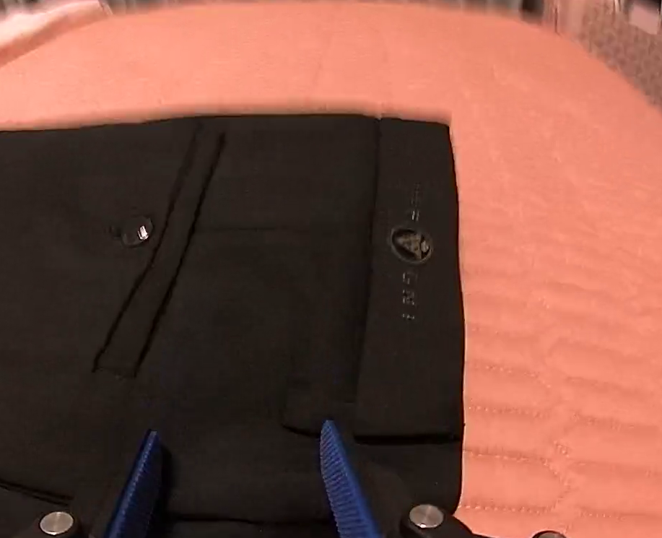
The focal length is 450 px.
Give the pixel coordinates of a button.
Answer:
(137, 232)

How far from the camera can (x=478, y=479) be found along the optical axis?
0.13 metres

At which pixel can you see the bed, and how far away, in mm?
(603, 359), 175 mm

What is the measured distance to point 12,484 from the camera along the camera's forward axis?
11.9 cm

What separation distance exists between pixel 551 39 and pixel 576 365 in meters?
0.79

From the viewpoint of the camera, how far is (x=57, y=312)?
0.18 m

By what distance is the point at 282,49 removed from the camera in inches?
18.76

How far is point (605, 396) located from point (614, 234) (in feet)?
0.43

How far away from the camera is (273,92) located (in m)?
0.37

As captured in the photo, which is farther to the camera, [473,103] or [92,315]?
[473,103]

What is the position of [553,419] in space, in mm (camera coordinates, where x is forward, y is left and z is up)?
(152, -90, -54)

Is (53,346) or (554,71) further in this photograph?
(554,71)

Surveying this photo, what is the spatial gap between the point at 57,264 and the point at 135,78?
303 mm

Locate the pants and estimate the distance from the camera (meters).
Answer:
[206,323], 0.179 meters

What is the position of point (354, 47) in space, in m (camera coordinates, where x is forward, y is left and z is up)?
(0.489, -0.040, 0.267)

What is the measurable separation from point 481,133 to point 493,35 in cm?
45.1

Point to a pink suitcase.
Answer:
(624, 41)

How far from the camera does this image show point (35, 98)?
0.41 meters

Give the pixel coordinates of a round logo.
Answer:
(411, 245)

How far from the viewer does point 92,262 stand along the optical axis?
206mm

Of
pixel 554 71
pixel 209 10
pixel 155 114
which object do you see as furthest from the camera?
pixel 209 10

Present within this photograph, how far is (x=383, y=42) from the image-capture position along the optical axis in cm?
51.8
